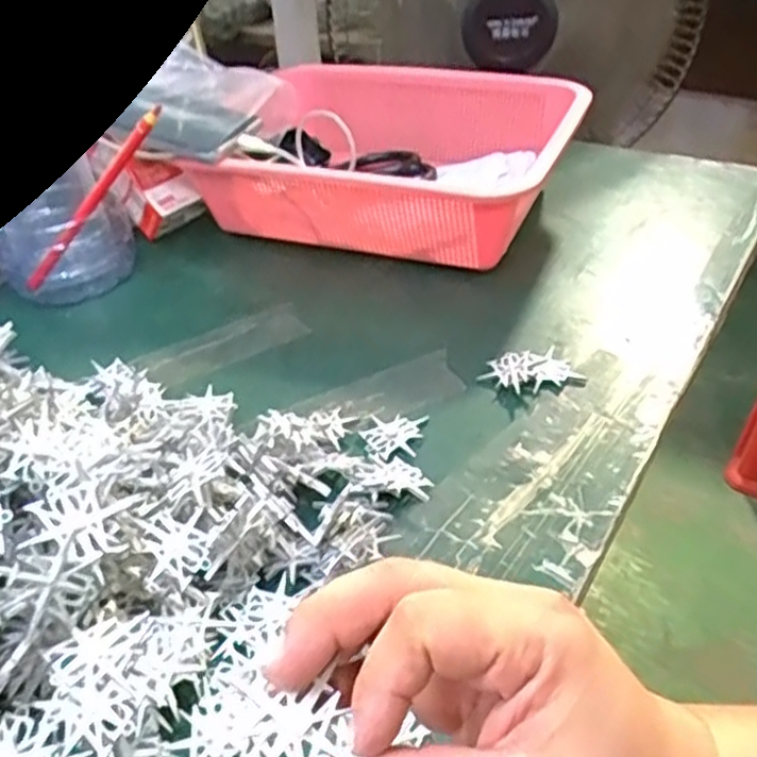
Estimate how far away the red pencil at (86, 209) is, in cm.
55.8
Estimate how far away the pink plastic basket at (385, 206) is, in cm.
63.0
